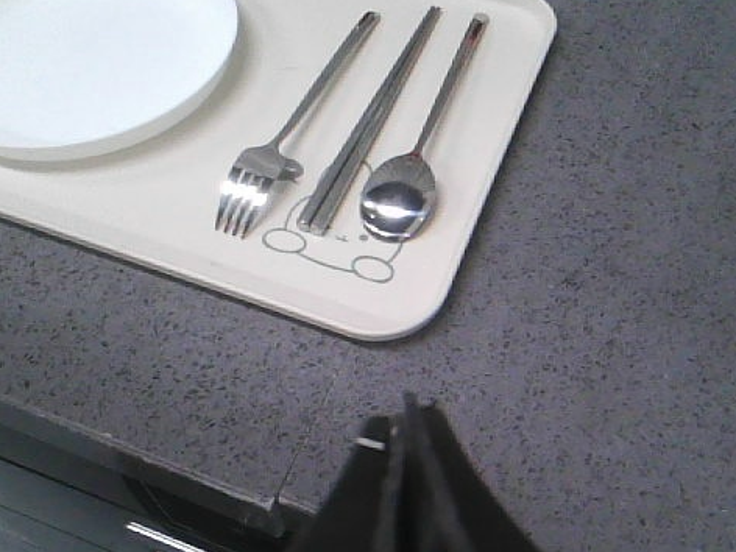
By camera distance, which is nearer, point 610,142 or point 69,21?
point 610,142

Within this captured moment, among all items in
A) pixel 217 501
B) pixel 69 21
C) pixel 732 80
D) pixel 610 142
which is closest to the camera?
pixel 217 501

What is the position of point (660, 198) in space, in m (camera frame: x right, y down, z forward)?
(0.151, -0.040, 0.392)

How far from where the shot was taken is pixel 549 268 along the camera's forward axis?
368mm

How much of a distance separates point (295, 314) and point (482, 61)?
0.678 feet

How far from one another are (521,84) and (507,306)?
5.99 inches

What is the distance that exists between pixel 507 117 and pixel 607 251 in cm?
10.1

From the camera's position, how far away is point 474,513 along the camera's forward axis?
0.084m

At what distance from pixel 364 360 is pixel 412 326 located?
2.7 cm

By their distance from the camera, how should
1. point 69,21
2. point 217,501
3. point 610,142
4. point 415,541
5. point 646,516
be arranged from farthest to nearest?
point 69,21, point 610,142, point 217,501, point 646,516, point 415,541

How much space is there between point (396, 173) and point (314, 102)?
0.239ft

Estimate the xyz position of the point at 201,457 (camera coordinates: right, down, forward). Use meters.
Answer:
(-0.067, 0.074, 0.317)

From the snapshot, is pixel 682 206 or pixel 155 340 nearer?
pixel 155 340

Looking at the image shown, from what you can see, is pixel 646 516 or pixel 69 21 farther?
pixel 69 21

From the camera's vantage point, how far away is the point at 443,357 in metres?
0.342

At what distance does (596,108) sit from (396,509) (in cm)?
38.7

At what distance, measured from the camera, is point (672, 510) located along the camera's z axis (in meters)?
0.302

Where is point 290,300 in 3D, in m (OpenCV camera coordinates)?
(-0.036, 0.011, 0.355)

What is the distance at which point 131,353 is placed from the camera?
34.6 cm

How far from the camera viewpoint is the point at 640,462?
1.027ft

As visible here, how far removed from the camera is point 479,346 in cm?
34.5

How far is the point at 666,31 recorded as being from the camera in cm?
46.9

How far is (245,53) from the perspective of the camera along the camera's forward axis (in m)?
0.458
